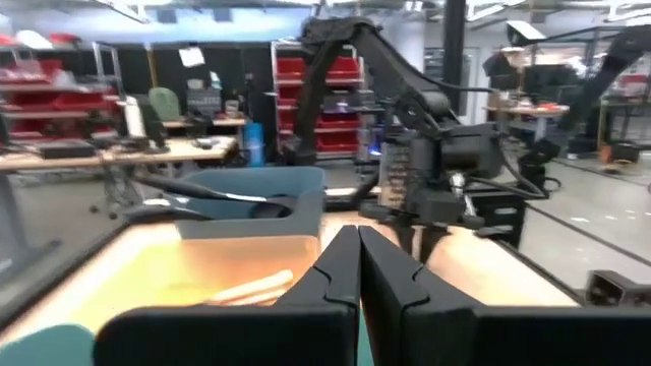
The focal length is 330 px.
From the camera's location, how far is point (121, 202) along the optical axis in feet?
10.154

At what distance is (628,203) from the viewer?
3.223 metres

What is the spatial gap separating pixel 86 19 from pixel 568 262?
219.41 inches

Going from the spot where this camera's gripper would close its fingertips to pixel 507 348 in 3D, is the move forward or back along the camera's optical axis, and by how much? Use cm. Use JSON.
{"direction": "back", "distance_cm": 7.4}

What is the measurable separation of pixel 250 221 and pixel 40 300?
12.20 inches

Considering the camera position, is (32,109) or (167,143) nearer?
(167,143)

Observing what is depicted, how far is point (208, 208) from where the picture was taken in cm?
59.1

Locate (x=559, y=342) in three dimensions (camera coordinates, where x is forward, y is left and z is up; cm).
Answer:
(3.5, -2.5, -1.7)

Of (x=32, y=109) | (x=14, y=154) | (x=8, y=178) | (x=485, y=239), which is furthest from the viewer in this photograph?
(x=32, y=109)

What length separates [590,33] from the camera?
3.970m

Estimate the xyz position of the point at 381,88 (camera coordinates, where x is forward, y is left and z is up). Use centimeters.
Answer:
(51.3, -8.4, 15.1)

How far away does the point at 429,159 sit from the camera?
46.1 centimetres

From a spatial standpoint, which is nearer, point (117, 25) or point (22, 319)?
point (22, 319)

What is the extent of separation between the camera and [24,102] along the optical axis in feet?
11.682

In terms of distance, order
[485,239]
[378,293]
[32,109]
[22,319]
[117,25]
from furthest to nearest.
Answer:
[117,25]
[32,109]
[485,239]
[22,319]
[378,293]

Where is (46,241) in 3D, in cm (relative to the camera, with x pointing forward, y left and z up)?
(261.4, 226.3, -44.5)

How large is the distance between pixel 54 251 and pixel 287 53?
10.135 ft

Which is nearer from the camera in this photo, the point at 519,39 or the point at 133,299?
the point at 133,299

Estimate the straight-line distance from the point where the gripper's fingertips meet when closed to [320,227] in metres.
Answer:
0.450

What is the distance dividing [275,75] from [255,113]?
53.1cm

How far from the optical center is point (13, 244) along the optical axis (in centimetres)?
230.1

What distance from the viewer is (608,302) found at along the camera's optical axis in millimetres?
384

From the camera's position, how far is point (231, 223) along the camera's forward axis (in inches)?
20.32

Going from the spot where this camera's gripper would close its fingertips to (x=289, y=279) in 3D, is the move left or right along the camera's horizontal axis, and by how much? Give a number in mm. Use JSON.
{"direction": "left", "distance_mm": 68}

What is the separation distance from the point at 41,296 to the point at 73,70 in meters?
4.490

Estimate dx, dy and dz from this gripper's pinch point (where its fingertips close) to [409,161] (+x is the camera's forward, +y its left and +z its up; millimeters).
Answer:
(376, -109, 56)

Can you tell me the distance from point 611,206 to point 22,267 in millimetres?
4968
